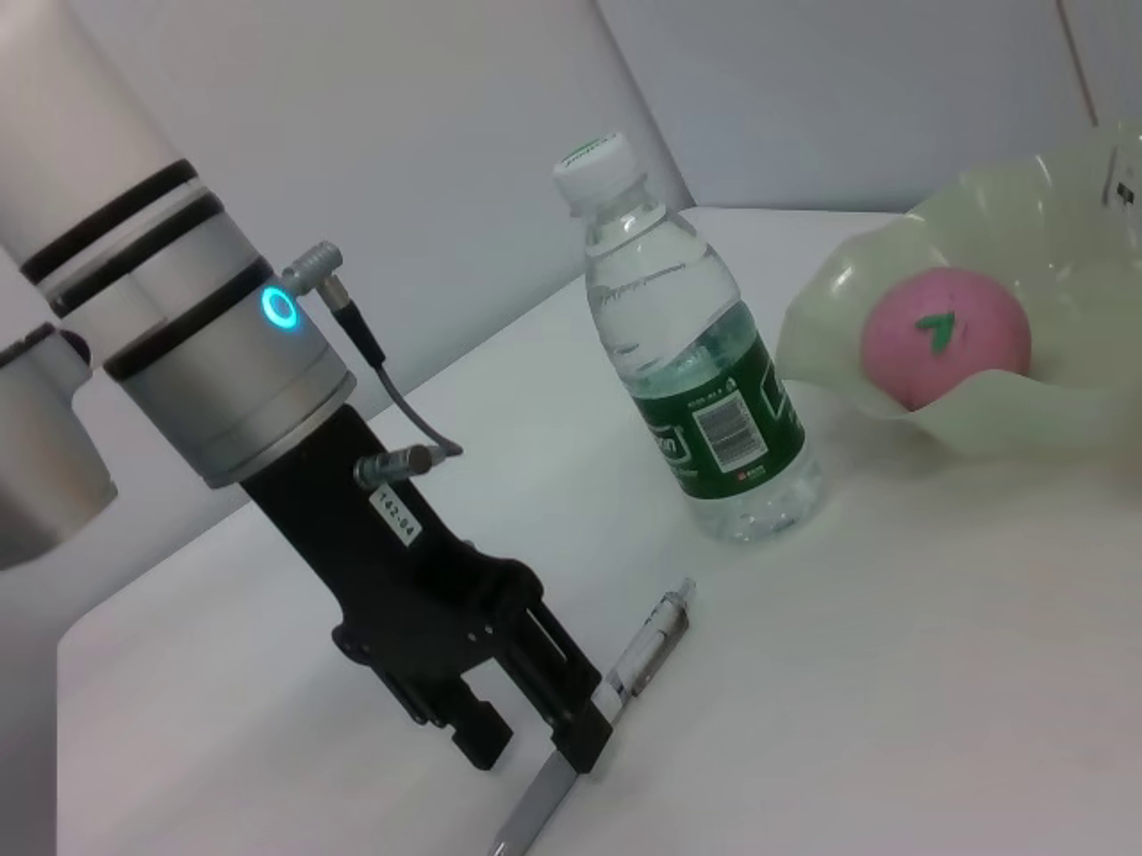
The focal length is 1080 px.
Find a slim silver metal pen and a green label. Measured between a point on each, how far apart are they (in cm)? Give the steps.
Slim silver metal pen: pixel (618, 699), depth: about 41.1 cm
Green label: pixel (728, 436), depth: about 43.2 cm
Difference in the image plane: about 11.0 cm
Depth difference = 43.2 - 41.1 = 2.1 cm
Distance = sqrt(difference in the image plane^2 + depth difference^2) = sqrt(11.0^2 + 2.1^2) = 11.2 cm
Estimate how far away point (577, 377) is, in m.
0.72
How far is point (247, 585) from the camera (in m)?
0.69
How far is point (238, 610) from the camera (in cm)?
66.2
